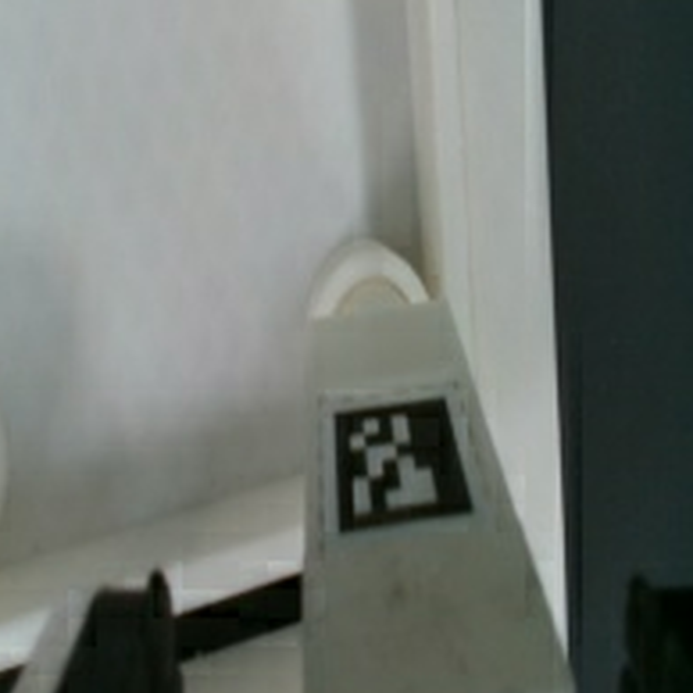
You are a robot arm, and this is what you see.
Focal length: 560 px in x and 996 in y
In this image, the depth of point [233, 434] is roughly 16.5 cm.
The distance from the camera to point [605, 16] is 16.5 cm.
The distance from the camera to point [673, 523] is 18.4 cm.
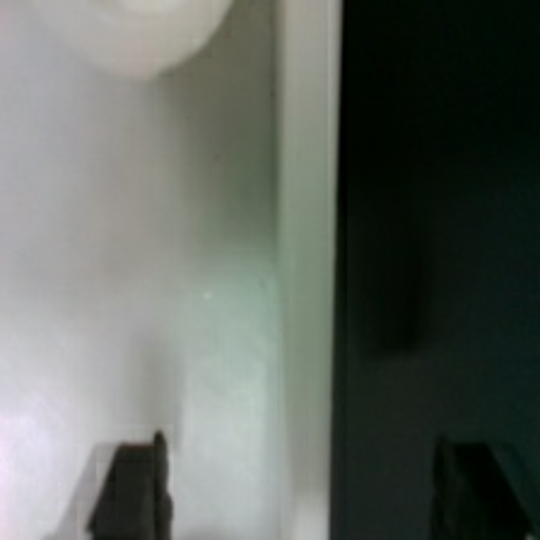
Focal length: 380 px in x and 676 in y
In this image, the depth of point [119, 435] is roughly 9.3 cm.
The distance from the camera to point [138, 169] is 7.7 cm.
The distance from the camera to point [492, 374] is 10.1 cm.
